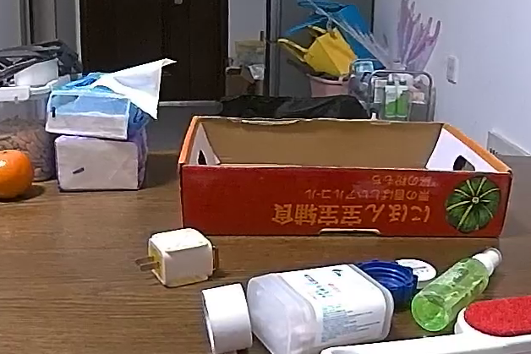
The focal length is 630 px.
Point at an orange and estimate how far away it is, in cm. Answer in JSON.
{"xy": [8, 174], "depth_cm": 69.1}
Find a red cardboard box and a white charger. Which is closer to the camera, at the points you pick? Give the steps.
Red cardboard box: at (344, 202), depth ~ 59.9 cm
White charger: at (181, 258), depth ~ 50.9 cm
Depths: 50.9 < 59.9
Closer to the camera: white charger
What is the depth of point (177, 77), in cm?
492.4
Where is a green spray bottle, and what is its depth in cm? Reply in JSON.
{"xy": [454, 291], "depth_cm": 45.6}
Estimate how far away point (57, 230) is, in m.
0.62
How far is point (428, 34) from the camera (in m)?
2.33
